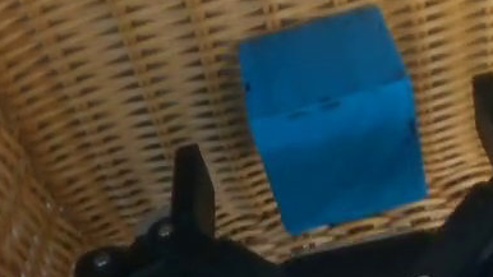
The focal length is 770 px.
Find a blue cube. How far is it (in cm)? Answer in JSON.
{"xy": [333, 118], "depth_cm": 24.2}
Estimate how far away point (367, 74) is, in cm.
24.3
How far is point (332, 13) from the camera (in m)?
0.272
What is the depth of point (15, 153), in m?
0.296
